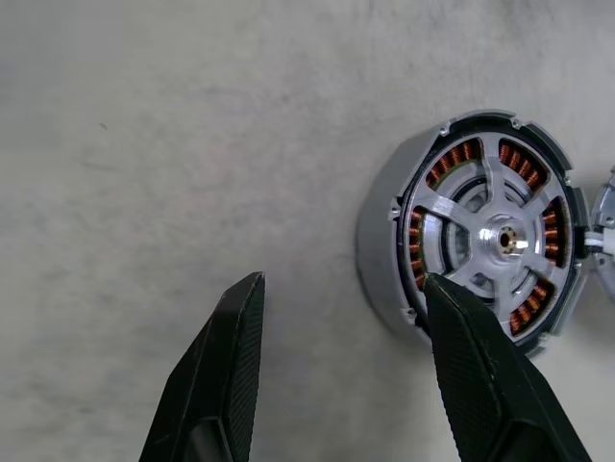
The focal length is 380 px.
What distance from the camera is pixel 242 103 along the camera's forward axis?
0.380 feet

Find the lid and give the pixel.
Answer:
[605,225]

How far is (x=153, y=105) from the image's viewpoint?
105mm

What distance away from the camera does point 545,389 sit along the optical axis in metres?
0.065

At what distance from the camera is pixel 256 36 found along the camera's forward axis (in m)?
0.120

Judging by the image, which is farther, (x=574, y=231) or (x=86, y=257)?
(x=574, y=231)

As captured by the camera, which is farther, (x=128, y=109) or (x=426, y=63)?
(x=426, y=63)

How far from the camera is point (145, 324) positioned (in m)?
0.099

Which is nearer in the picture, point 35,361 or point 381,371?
point 35,361

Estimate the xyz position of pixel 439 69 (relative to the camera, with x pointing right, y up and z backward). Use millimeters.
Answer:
(56, 66, -154)

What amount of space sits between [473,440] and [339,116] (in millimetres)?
100

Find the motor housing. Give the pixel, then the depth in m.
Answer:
(480,236), 0.124 m

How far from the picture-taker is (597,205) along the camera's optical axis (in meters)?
0.147

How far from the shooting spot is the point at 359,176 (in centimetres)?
13.2

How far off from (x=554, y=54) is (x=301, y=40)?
0.143 metres

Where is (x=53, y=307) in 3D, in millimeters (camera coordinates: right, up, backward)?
(-61, -19, -91)

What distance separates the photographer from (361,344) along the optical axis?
123mm

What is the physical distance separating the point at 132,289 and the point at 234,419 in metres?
0.050

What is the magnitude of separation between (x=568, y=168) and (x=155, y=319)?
154mm
